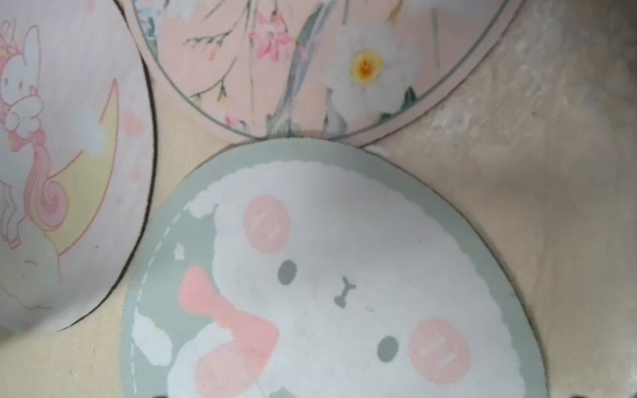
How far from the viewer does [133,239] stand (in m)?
0.202

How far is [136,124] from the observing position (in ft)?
0.652

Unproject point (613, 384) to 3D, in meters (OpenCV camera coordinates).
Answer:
(0.089, 0.052, 0.116)

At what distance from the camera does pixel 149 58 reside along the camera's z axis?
19.4 cm

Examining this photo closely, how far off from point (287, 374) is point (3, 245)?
0.578 ft

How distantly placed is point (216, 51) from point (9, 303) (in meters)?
0.174

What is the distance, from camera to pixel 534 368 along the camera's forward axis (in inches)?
4.97

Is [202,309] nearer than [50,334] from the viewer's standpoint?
Yes

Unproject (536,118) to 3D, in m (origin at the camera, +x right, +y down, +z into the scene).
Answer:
(0.069, -0.024, 0.123)

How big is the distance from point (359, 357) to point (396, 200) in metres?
0.056

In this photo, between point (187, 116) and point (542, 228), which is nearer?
point (542, 228)

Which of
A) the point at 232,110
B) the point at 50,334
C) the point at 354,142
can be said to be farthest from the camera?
the point at 50,334

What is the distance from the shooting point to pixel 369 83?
5.82 inches

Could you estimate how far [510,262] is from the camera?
129mm

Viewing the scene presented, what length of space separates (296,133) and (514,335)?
102mm

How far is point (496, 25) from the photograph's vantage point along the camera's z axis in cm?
12.7

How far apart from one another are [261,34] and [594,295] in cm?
14.7

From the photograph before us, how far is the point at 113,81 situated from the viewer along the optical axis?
0.668 ft

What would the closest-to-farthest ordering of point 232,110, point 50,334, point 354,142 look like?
point 354,142 → point 232,110 → point 50,334

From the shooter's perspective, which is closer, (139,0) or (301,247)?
(301,247)

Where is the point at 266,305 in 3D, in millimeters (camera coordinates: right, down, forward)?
(-19, 40, 172)

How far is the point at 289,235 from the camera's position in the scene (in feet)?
0.540
